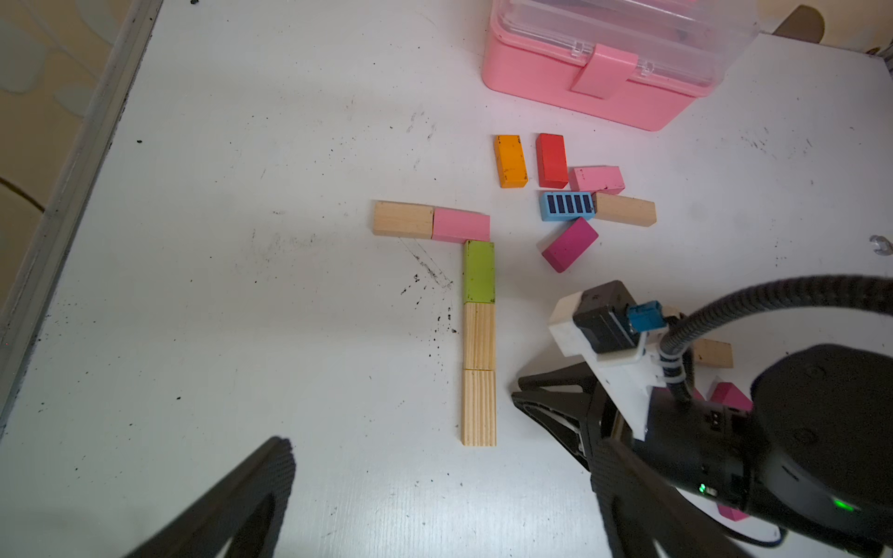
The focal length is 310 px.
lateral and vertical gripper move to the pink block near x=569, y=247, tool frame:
Right by 13 centimetres, down by 3 centimetres
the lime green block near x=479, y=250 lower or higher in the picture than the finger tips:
Higher
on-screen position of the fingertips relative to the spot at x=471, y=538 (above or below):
Above
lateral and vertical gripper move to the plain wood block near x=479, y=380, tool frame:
Right by 3 centimetres, down by 12 centimetres
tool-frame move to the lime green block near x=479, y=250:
Right by 3 centimetres, down by 3 centimetres, forward by 23 centimetres
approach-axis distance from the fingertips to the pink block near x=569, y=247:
25 centimetres
